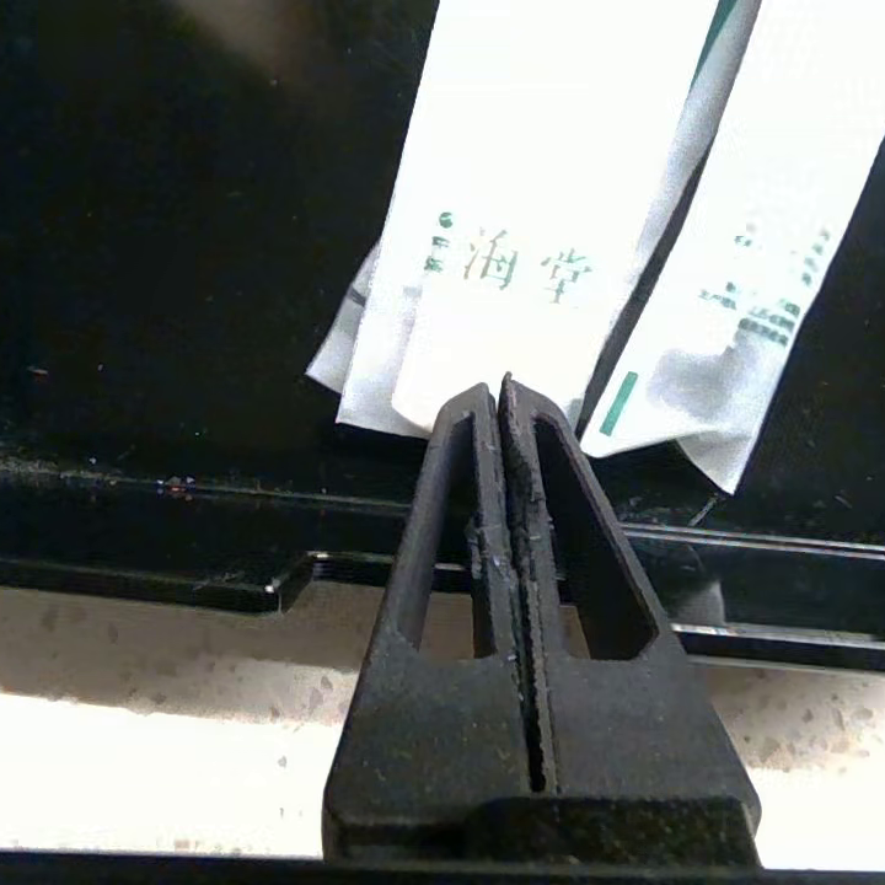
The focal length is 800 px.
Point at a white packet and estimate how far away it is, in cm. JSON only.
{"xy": [832, 47], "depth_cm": 13.6}
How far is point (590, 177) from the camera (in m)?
0.14
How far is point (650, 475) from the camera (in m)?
0.16
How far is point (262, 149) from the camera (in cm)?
14.6
